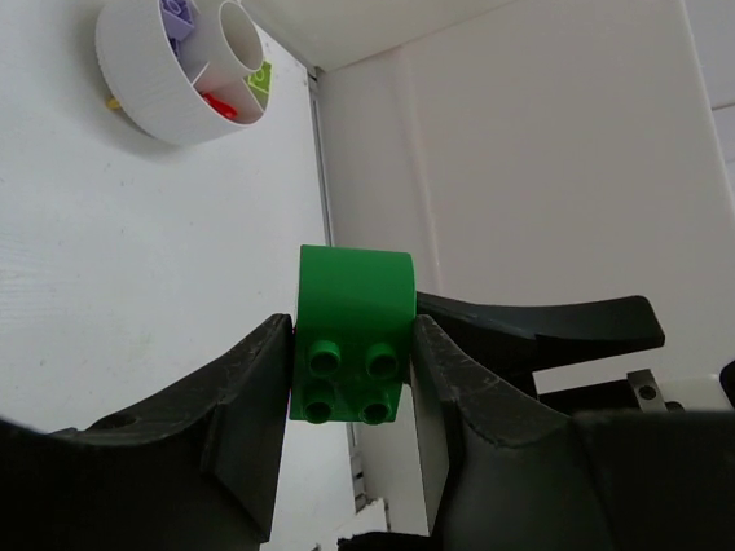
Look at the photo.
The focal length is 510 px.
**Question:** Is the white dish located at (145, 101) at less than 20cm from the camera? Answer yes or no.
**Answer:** no

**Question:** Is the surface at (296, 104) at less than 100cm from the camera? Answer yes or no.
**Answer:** yes

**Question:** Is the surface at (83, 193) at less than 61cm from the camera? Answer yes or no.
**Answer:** yes

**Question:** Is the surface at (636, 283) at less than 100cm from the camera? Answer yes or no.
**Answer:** yes

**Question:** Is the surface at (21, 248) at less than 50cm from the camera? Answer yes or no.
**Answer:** yes

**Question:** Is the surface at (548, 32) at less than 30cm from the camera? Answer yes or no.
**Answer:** no

